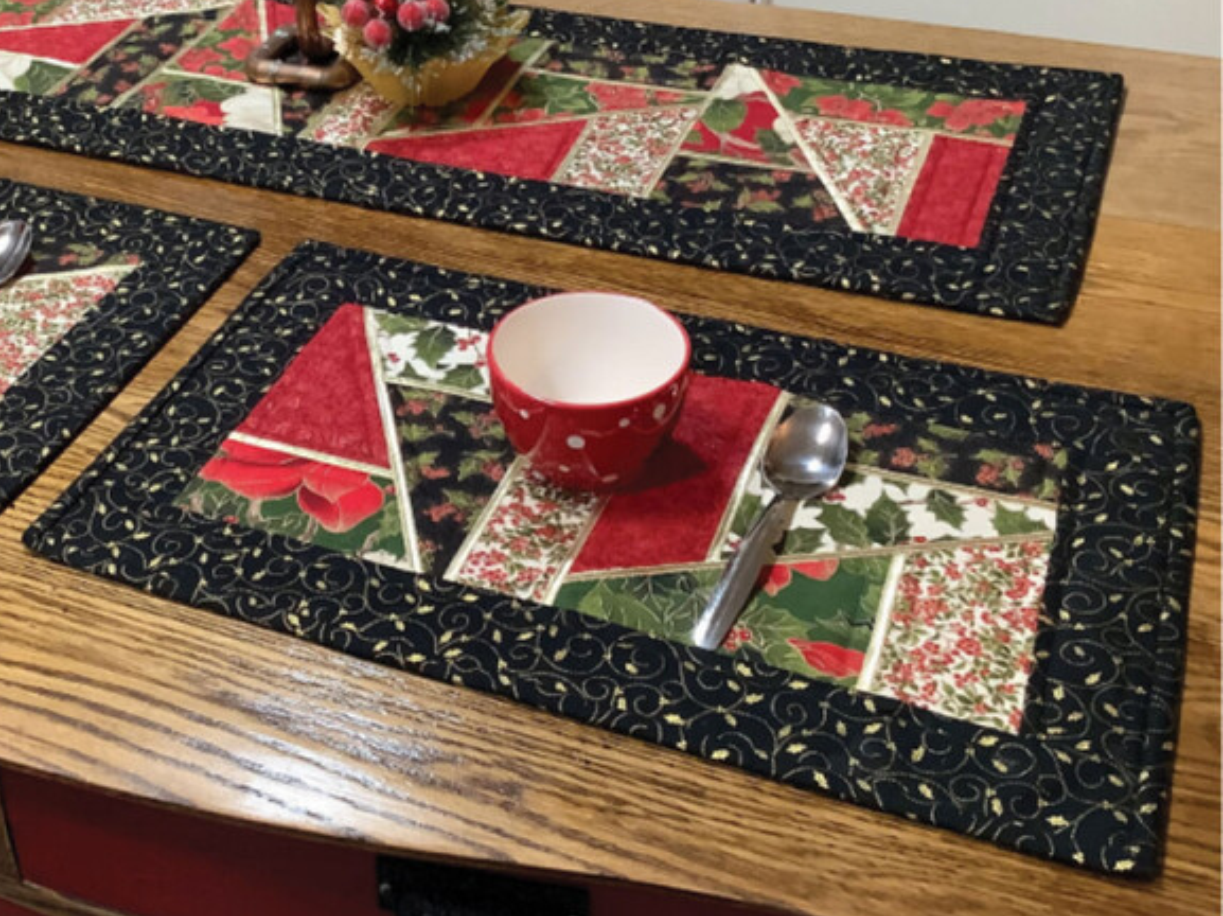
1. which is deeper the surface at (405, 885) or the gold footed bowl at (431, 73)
Looks like the gold footed bowl at (431, 73).
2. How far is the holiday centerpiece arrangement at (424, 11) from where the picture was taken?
Around 1.77 m.
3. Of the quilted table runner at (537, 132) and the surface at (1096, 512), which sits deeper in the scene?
The quilted table runner at (537, 132) is farther.
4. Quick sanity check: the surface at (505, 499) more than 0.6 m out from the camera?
Yes.
